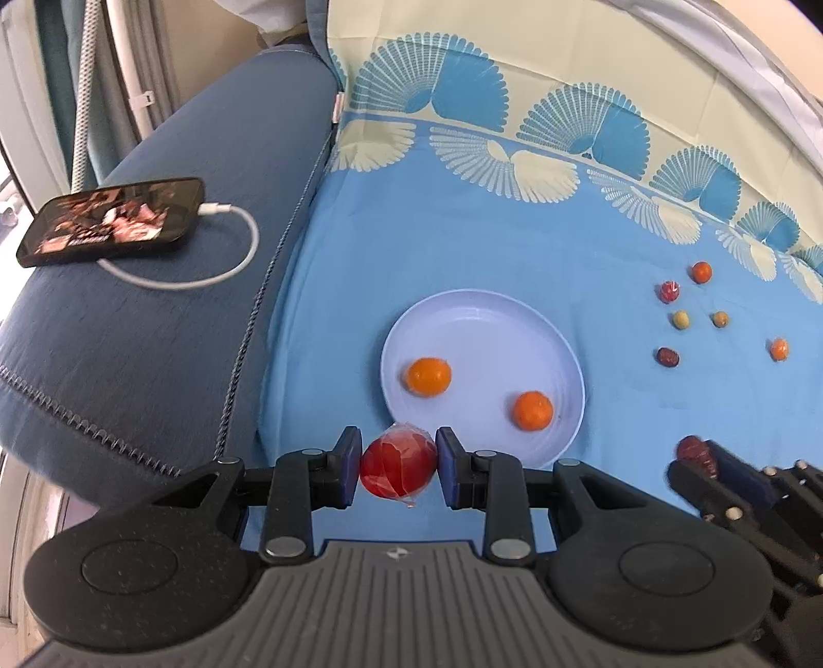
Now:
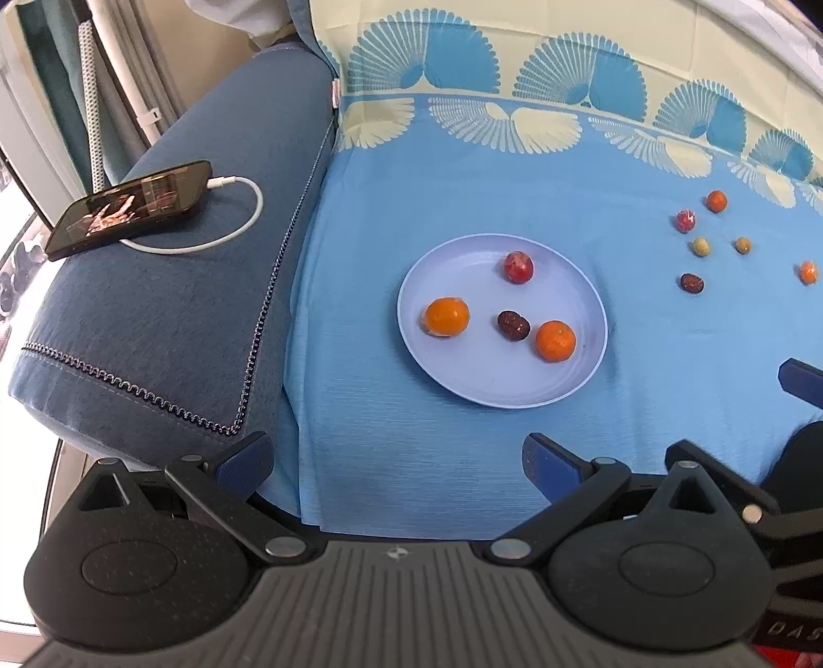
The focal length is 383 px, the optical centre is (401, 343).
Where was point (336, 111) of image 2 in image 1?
[335, 126]
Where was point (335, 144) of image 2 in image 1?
[329, 162]
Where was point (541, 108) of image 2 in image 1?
[542, 153]
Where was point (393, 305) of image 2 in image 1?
[375, 356]
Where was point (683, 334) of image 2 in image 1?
[654, 408]
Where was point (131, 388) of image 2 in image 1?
[106, 440]
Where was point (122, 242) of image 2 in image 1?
[100, 263]
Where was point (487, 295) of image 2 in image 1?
[471, 355]
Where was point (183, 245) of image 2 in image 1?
[167, 279]
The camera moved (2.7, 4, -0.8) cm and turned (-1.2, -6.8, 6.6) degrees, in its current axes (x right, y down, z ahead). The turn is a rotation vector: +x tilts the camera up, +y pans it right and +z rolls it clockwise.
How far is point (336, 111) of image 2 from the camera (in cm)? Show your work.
Match in image 1: (335, 126)
Lens distortion: too large to triangulate
Depth by eye: about 54.4 cm
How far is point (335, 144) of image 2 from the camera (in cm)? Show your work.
Match in image 1: (329, 162)
Lens distortion: too large to triangulate
Depth by eye: about 54.1 cm
